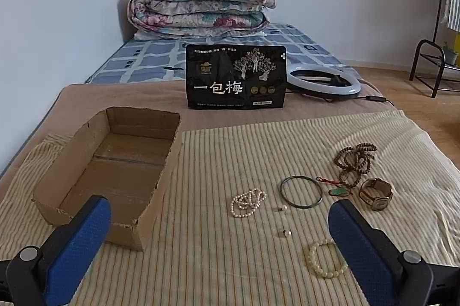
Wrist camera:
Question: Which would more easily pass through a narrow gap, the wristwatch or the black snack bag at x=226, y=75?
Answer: The wristwatch

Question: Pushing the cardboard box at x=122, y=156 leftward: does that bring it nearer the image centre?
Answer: No

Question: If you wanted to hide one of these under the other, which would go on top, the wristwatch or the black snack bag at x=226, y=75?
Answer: The black snack bag

